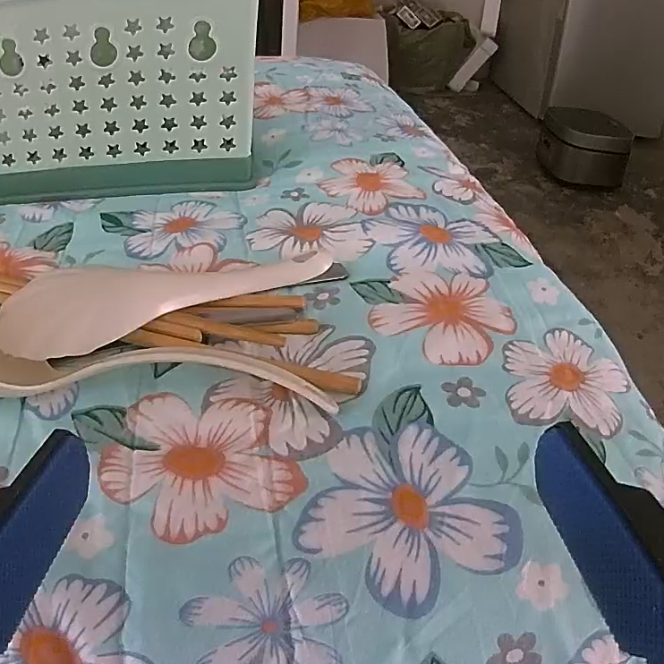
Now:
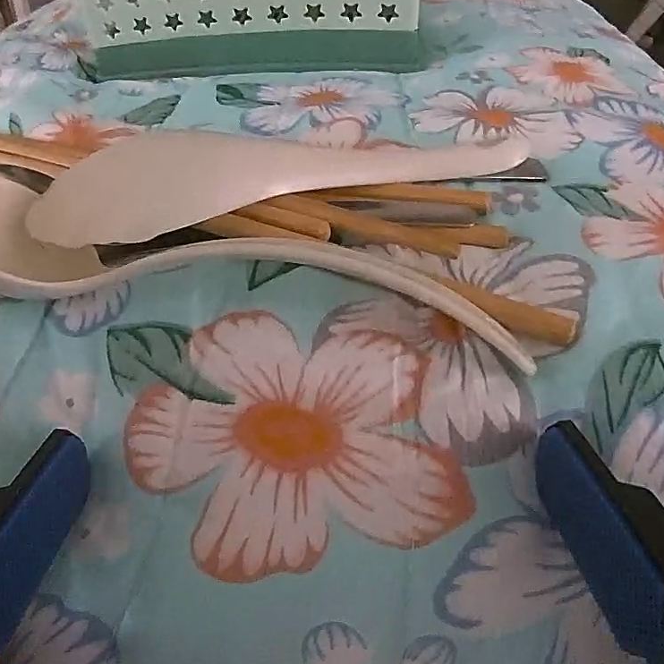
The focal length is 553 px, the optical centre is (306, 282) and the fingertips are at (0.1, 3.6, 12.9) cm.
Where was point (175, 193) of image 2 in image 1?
[99, 319]
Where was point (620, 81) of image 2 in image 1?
[410, 184]
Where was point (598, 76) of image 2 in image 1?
[392, 182]
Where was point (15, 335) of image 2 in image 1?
[5, 422]
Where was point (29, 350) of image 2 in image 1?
[18, 431]
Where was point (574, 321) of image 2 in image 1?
[361, 379]
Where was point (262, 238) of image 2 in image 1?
[158, 347]
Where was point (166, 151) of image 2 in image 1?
[84, 285]
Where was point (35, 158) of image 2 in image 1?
out of view
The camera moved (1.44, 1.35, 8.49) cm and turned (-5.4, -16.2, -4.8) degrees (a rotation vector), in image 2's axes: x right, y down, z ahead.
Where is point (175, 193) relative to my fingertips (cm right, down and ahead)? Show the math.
Same point in image 1: (99, 319)
Lens distortion: too large to triangulate
Estimated depth ≈ 14.7 cm
Right of the camera = (x - centre x) · depth / focal length = (175 - 306) · 14.7 / 553 = -3.5 cm
Down from the camera = (y - centre y) · depth / focal length = (193 - 282) · 14.7 / 553 = -2.4 cm
Offset = (right, down, depth) - fingertips = (-3.5, -2.4, 14.7) - (0.1, 3.6, 12.9) = (-3.6, -6.0, 1.8) cm
Between the fingers? no
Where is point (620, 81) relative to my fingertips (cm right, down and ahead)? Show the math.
Same point in image 1: (410, 184)
Lens distortion: too large to triangulate
Estimated depth ≈ 22.8 cm
Right of the camera ≈ 15.6 cm
Down from the camera ≈ -9.9 cm
Offset = (right, down, depth) - fingertips = (15.6, -9.9, 22.8) - (0.1, 3.6, 12.9) = (15.5, -13.5, 9.9) cm
Between the fingers? no
